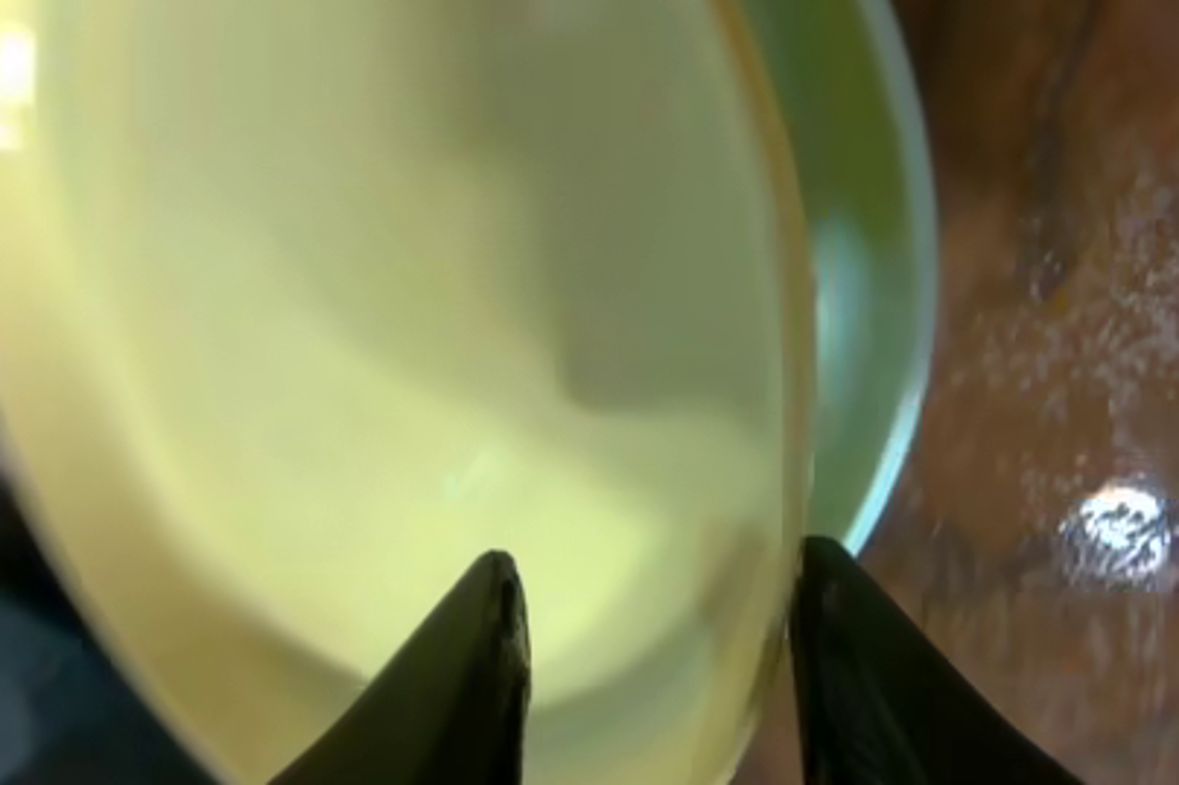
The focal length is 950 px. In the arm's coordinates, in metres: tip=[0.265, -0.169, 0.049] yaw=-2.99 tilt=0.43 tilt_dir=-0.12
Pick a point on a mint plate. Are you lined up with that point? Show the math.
Mint plate: at (882, 252)
Spot straight below the gripper: (776, 413)
Gap right in the picture ≈ 0.012 m
Gap up in the picture ≈ 0.025 m
Picture right, in the arm's axes = (cos(yaw), sin(yaw)) = (cos(-2.99), sin(-2.99)) = (-0.989, -0.151)
Picture up, in the arm's axes = (-sin(yaw), cos(yaw)) = (0.151, -0.989)
Move = gap right × picture right + gap up × picture up = 0.012 × (-0.989, -0.151) + 0.025 × (0.151, -0.989) = (-0.008, -0.027) m
Goal = tip + move = (0.265, -0.169) + (-0.008, -0.027) = (0.257, -0.196) m
Distance to move = √((-0.008)² + (-0.027)²) = 0.028 m
Lined up (within 0.02 m)? 0.028 ≥ 0.02, so no
